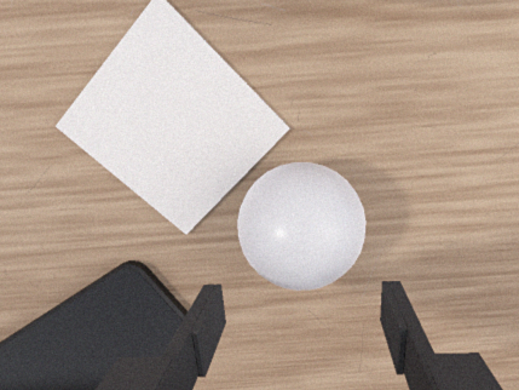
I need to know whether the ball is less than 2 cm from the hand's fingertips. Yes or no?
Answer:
no
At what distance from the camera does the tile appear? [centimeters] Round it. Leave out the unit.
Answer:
16
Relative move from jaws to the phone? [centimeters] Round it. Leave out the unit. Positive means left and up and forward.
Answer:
+13, -6, +5
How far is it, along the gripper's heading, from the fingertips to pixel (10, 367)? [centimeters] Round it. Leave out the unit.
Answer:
4
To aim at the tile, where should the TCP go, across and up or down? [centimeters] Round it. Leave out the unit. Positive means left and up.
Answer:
+6, +7
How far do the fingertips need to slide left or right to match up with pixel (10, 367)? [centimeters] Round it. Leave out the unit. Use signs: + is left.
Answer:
+17
